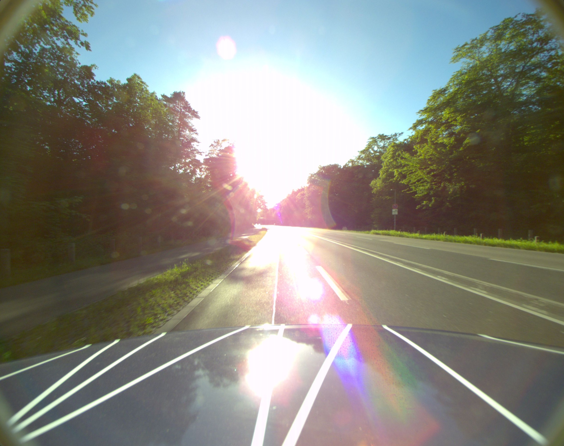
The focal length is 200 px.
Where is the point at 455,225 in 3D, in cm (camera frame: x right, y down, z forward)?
(1498, 7, 1718)

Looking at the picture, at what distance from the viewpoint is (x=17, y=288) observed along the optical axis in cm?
513

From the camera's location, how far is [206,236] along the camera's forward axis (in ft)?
63.8

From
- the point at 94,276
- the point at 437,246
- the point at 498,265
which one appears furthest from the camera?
the point at 437,246

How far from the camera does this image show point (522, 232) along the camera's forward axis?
13.9m

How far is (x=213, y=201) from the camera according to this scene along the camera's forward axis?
86.1ft

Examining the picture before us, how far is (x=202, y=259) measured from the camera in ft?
30.9

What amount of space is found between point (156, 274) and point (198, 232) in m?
12.6

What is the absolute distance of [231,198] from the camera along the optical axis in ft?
114

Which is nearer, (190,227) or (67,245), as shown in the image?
(67,245)

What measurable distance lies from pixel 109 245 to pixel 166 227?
8078 mm

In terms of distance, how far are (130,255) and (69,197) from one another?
6704mm

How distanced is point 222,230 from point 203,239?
808 centimetres

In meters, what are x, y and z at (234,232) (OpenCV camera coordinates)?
(-7.94, 1.24, 32.66)

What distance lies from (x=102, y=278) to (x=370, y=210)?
3749 centimetres

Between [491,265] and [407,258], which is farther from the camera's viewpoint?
[407,258]

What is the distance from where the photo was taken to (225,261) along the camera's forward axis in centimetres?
879

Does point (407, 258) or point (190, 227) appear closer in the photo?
point (407, 258)

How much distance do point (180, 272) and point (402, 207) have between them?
25.0 metres

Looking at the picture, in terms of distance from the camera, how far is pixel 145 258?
31.7 feet

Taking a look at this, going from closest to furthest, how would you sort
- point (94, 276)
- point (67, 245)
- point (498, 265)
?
point (94, 276) → point (498, 265) → point (67, 245)

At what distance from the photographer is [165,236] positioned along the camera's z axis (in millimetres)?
14481

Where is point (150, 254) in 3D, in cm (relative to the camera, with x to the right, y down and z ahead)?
(-709, 158, 1056)
